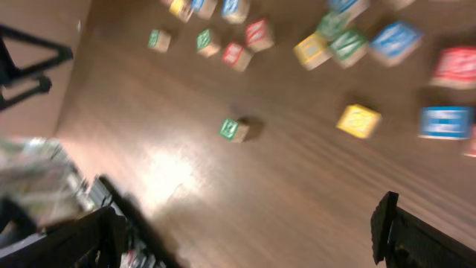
Which way is the green-edged block at <351, 40>, left or right of the gripper jaws?
A: left B: right
B

left or right to line up w/ the red-lettered cube at <260, 36>?
A: right B: left
A

What lateral correction lines the TCP up with the blue-printed cube at <447, 121>?
A: left 0.208 meters B: right 0.208 meters
B

